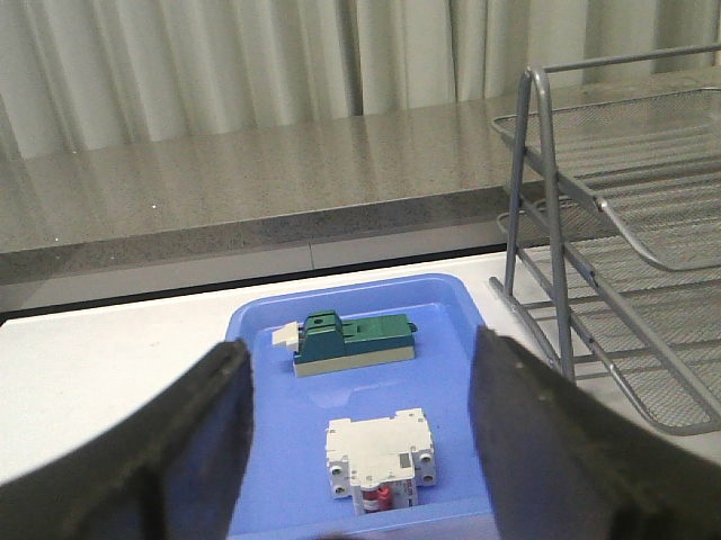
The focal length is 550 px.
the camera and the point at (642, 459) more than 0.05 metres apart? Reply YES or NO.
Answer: YES
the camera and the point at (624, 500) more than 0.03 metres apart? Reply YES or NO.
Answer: YES
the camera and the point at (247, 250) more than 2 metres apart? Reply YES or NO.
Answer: NO
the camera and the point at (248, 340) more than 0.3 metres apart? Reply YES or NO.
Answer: YES
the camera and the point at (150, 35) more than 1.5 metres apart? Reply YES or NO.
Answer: NO
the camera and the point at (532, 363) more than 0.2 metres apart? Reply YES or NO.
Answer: NO
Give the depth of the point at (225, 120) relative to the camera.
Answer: approx. 1.210 metres
